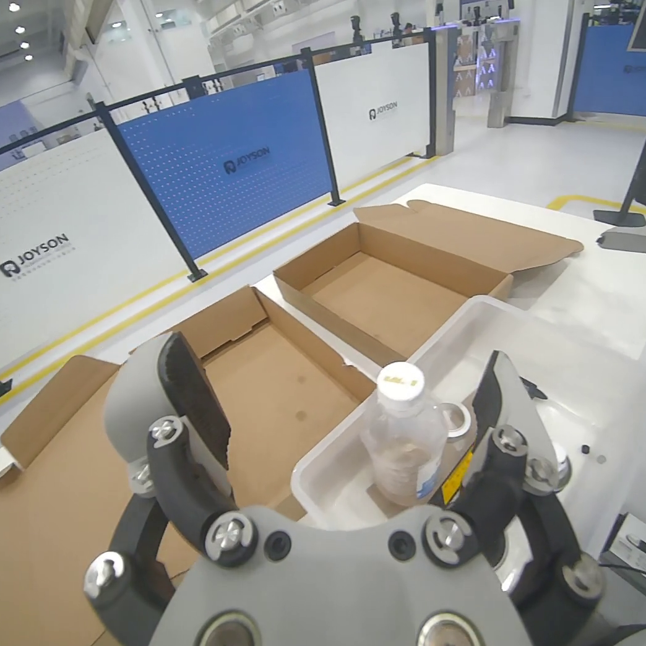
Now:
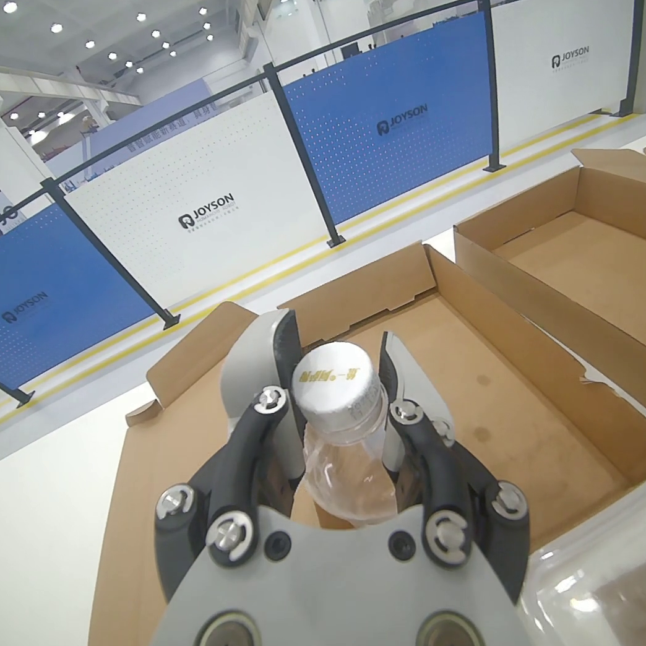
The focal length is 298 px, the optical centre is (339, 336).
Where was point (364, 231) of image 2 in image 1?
[225, 264]
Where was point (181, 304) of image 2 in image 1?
[10, 367]
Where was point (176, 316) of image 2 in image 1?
[7, 382]
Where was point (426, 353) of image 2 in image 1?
[263, 369]
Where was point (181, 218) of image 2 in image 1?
[3, 266]
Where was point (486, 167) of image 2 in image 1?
[329, 202]
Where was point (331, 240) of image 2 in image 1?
[192, 274]
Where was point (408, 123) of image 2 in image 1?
[254, 163]
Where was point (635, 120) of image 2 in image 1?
[437, 161]
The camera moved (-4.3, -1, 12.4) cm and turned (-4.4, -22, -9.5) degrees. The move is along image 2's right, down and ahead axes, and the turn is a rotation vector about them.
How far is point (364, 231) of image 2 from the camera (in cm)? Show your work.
Match in image 1: (225, 264)
Lens distortion: small
With the camera's turn undone = (225, 264) rotated by (4.4, 22, 9.5) degrees = (358, 236)
Shift in x = 358 - 364 = -6 px, too small to triangulate
Depth by eye ~ 225.3 cm
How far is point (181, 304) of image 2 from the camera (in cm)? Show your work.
Match in image 1: (10, 367)
Lens distortion: too large to triangulate
Depth by eye ~ 233.0 cm
